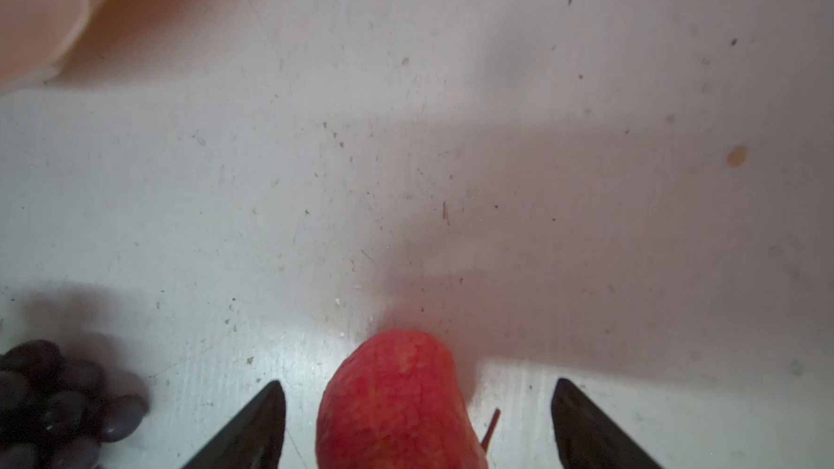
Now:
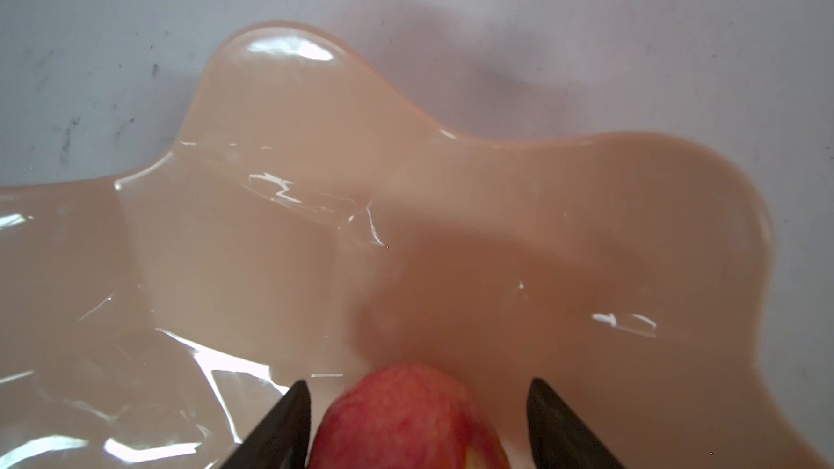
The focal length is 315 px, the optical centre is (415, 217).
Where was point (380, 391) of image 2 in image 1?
moved
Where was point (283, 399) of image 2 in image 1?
on the gripper
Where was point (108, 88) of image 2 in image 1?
out of view
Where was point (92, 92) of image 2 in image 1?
out of view
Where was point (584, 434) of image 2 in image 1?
on the gripper
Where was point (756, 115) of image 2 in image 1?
out of view
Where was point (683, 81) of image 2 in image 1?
out of view
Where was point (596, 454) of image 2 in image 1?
on the gripper
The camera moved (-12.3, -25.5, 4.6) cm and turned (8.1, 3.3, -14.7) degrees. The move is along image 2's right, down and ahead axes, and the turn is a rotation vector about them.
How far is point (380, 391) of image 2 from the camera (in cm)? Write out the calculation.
In image 1: it moved, so can't triangulate
Estimated depth ≈ 8.0 cm
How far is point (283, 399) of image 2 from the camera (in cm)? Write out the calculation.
In image 1: it moves with the camera, so can't triangulate
Estimated depth ≈ 8.3 cm
